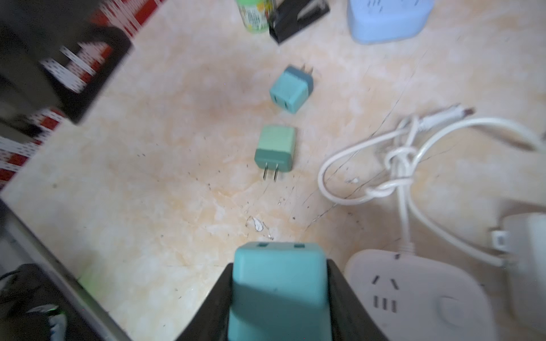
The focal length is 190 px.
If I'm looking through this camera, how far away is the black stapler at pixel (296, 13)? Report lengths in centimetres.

~28.5 centimetres

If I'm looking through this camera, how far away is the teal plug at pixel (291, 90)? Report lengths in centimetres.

~24.0 centimetres

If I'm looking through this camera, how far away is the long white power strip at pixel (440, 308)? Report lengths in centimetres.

~14.0 centimetres

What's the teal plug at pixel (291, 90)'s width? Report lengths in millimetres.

~44 millimetres

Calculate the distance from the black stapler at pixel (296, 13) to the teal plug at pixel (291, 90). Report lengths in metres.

~0.133 metres

